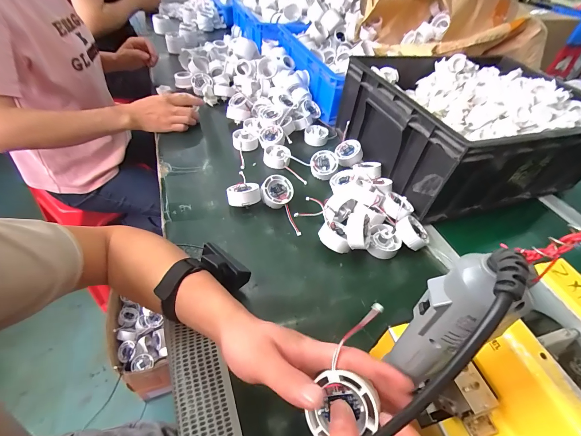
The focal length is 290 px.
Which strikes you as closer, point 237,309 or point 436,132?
point 237,309

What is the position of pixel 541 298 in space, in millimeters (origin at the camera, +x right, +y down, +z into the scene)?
(239, 76, 275)

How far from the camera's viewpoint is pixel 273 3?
101.3cm

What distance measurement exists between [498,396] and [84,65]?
3.055ft

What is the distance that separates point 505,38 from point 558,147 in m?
0.42

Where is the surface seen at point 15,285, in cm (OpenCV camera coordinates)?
(-24.5, 6.0, 25.7)

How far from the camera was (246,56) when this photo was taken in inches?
36.77

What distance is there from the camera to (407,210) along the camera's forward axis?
489 mm

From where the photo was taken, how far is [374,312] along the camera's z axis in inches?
9.14

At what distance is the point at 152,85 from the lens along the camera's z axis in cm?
89.0

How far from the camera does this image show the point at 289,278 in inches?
16.57

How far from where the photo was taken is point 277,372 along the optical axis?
210mm

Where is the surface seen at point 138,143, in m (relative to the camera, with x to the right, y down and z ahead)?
(-0.493, -0.241, 0.938)

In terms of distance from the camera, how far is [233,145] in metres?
0.63

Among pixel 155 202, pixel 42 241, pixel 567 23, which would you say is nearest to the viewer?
pixel 42 241

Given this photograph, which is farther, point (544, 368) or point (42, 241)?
point (42, 241)

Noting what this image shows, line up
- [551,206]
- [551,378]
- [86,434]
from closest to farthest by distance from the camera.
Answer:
[551,378] → [86,434] → [551,206]

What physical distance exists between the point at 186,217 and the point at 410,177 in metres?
0.39

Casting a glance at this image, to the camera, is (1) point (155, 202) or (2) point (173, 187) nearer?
(2) point (173, 187)

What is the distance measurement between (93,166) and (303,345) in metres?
0.80

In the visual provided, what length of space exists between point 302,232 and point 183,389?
0.27 m

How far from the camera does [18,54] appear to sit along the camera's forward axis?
565mm

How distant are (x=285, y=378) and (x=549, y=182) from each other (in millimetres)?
689
